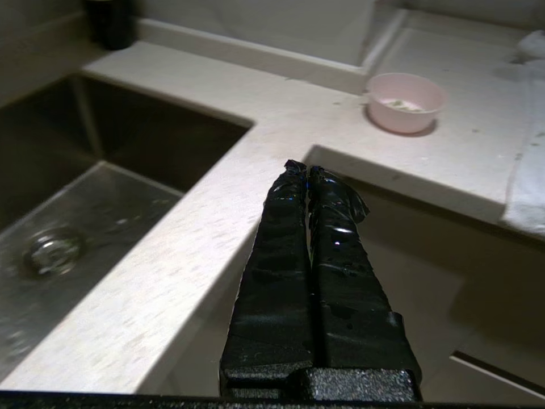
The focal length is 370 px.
Can the hand, opened 5.2 cm, get around the small pink bowl? Yes or no?
no
